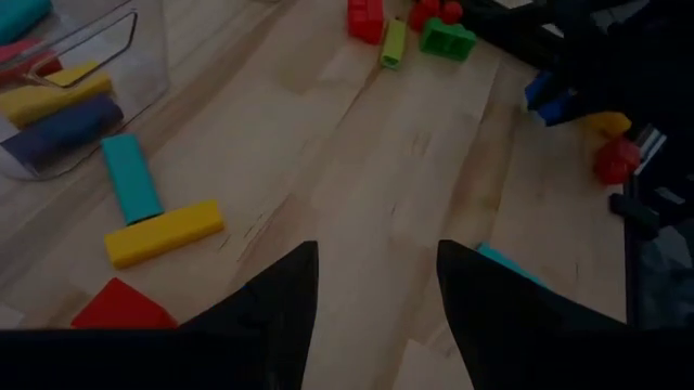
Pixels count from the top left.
Query: Estimate how far the yellow block at (166, 232) sits to the left or right of the gripper tips. In cm, please.
Result: 13.9 centimetres to the left
Query: Suppose you drive the end effector forward by 20 centimetres. Would you still come up short of the yellow block at (166, 232)? Yes or no?
Result: no
